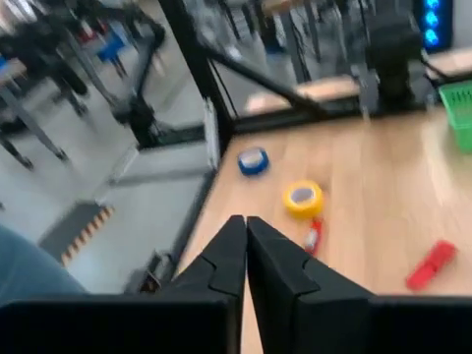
Input: how far ahead along the gripper direction is the yellow roll
Report lengths in millimetres. Roughly is fine.
Output: Around 382 mm
Input: Along the gripper's pointing direction, how far is the fingertip plane from the stapler? Report lengths in millimetres. Roughly is fine.
Output: Around 213 mm
Input: Please state the horizontal and vertical adjustment that aligns the gripper's axis with the stapler. Report lengths in millimetres. Roughly is fine.
Output: 236 mm right and 166 mm down
